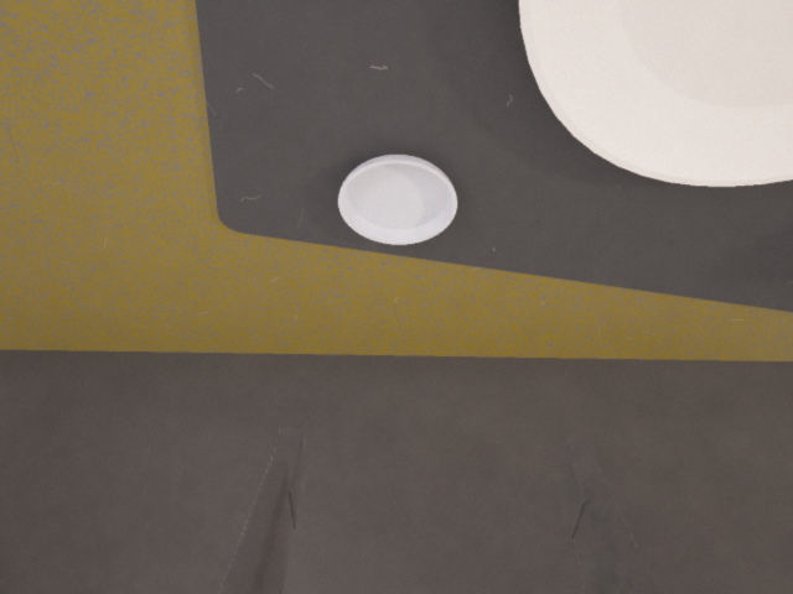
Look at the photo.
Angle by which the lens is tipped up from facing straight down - 55 deg
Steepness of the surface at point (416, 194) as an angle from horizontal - 0 deg
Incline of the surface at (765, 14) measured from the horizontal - 0 deg
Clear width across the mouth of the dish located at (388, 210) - 0.06 meters
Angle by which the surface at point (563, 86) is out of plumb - 65 deg
